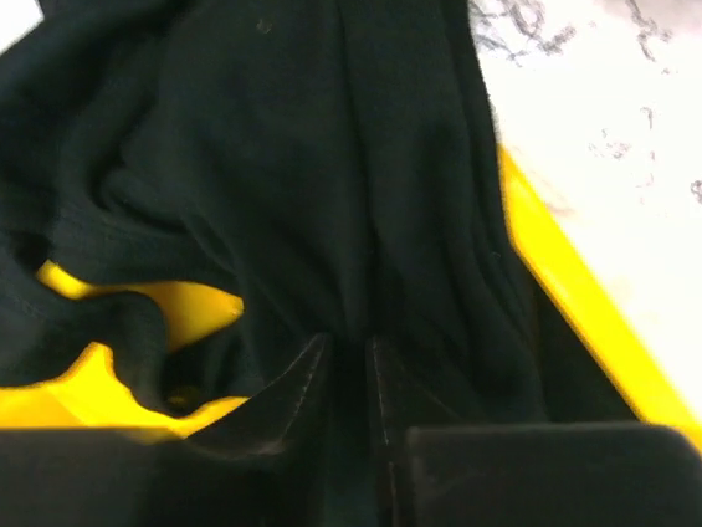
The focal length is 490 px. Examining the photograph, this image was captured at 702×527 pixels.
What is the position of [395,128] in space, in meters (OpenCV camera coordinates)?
(0.010, -0.031, 0.113)

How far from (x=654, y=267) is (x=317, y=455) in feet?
0.498

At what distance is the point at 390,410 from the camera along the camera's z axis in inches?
3.34

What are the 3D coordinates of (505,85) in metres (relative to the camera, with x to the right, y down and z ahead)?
(0.054, -0.062, 0.170)

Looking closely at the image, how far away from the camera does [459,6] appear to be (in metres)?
0.113

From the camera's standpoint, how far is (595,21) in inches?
6.27

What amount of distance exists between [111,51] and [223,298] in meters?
0.099

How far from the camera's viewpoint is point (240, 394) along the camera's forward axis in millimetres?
195

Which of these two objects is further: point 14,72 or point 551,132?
point 551,132

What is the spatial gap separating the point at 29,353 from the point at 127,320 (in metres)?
0.031

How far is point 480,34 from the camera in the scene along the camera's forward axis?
0.166m

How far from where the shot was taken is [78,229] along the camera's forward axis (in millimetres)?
141

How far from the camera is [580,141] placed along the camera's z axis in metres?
0.171

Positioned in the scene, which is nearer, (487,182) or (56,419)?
(487,182)

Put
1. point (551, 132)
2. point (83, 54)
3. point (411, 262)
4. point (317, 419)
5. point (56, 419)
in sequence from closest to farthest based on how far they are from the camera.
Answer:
point (317, 419), point (411, 262), point (83, 54), point (551, 132), point (56, 419)

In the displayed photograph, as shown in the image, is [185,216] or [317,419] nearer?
[317,419]

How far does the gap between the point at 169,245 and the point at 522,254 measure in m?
0.096

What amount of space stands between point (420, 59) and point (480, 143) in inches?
0.94

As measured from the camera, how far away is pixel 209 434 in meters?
0.075

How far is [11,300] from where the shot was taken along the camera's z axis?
151mm

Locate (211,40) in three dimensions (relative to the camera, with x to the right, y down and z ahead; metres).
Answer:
(-0.031, -0.049, 0.110)

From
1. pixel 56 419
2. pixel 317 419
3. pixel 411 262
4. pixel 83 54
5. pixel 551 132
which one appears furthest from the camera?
pixel 56 419

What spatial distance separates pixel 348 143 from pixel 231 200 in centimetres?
3.1
